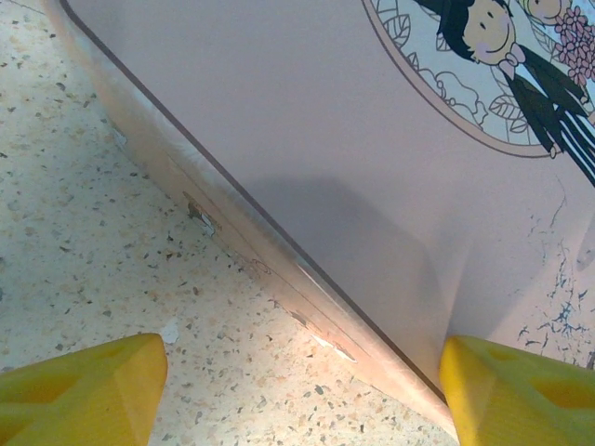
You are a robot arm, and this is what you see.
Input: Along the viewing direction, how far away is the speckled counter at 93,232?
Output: Roughly 14.6 centimeters
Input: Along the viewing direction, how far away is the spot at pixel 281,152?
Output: Roughly 8.4 centimeters
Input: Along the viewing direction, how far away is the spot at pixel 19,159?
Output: Roughly 14.2 centimeters
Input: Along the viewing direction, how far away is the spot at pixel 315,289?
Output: Roughly 9.0 centimeters
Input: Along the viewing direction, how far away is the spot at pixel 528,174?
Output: Roughly 11.1 centimeters
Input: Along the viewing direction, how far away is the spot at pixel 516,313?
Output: Roughly 10.4 centimeters
